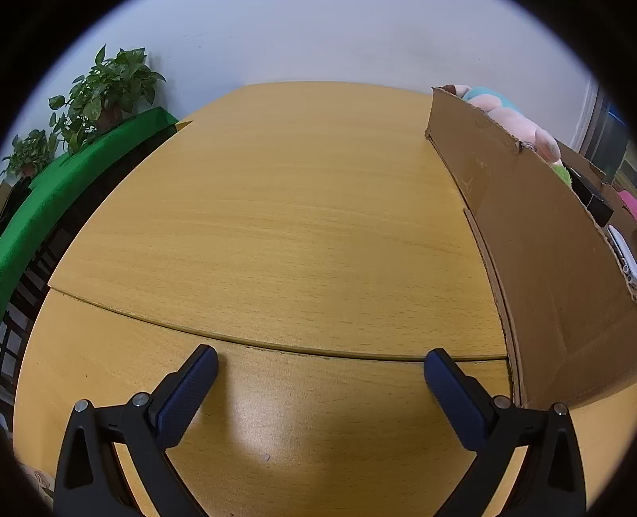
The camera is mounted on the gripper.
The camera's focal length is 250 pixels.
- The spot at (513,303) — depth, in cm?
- That's 10.5 cm.
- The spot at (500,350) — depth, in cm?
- That's 10.3 cm.
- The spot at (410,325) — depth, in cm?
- That's 11.6 cm.
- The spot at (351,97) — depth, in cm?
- That's 43.2 cm.
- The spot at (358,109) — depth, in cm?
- That's 36.2 cm.
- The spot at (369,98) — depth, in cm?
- That's 44.1 cm.
